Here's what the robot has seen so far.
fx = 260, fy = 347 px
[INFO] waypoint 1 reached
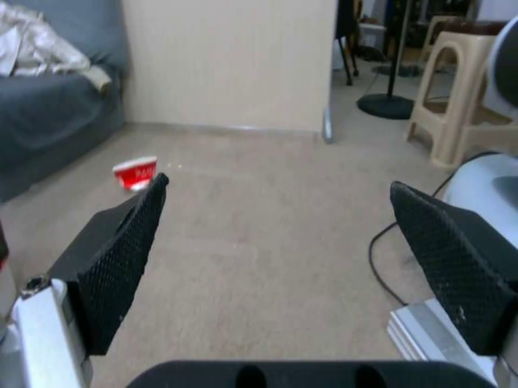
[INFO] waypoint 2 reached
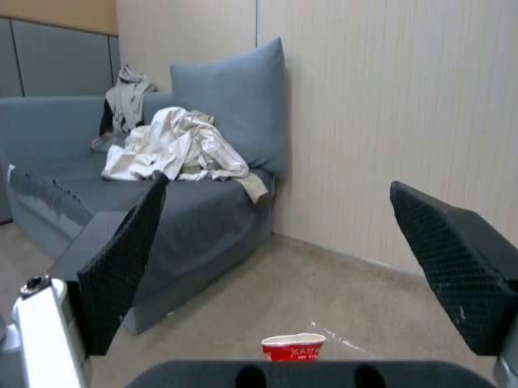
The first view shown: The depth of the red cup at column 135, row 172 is 99.0 centimetres.
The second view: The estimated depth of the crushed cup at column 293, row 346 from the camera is 62.6 centimetres.
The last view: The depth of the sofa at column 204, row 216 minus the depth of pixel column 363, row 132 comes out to -14.0 centimetres.
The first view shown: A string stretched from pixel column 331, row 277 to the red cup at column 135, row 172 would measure 75.2 centimetres.
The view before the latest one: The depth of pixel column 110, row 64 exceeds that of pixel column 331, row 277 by 66.9 centimetres.
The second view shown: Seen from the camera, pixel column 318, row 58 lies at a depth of 107.0 centimetres.
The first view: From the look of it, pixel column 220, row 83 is 142.1 centimetres from the camera.
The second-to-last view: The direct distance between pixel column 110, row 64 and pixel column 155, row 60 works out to 22.3 centimetres.
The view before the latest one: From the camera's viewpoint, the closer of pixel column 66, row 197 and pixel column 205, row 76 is pixel column 66, row 197.
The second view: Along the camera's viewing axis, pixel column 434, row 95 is 87.0 centimetres out.
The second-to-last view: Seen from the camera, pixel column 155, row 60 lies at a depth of 142.3 centimetres.
